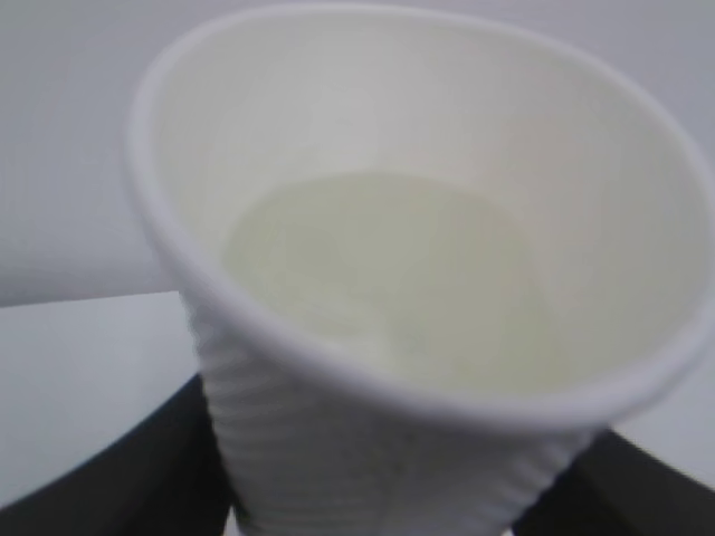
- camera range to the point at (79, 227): 265 millimetres.
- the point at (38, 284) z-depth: 279 millimetres.
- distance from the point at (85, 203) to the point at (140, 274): 49 millimetres.
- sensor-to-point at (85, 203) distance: 258 millimetres.
